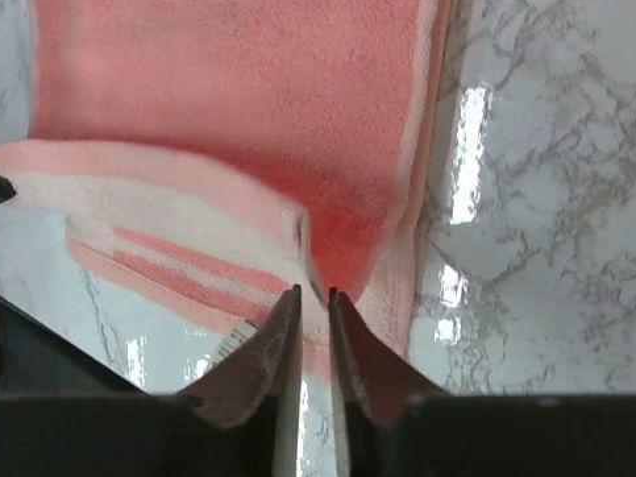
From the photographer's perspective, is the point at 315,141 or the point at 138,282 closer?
the point at 315,141

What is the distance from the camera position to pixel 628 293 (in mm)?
139

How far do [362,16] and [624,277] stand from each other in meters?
0.110

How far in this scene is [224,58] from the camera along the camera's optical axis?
20.4cm

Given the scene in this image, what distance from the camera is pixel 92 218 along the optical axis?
26.9 centimetres

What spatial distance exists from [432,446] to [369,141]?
0.481 feet

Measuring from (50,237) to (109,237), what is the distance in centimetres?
8.7

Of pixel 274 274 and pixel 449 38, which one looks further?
pixel 274 274

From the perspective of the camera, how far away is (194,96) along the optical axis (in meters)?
0.218

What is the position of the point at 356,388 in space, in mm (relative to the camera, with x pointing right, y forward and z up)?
(6, 79, -23)

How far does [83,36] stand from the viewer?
258 mm

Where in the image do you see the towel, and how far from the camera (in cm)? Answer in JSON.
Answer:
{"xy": [232, 57], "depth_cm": 20.1}

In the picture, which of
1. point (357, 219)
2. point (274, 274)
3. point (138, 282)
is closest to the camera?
point (357, 219)

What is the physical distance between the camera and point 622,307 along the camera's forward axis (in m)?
0.141

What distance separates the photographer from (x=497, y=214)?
15.7 centimetres

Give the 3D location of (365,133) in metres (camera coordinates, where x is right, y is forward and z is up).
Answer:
(0.016, 0.172, 0.035)

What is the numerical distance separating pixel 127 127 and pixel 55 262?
0.479 feet

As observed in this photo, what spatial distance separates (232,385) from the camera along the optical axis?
0.266ft
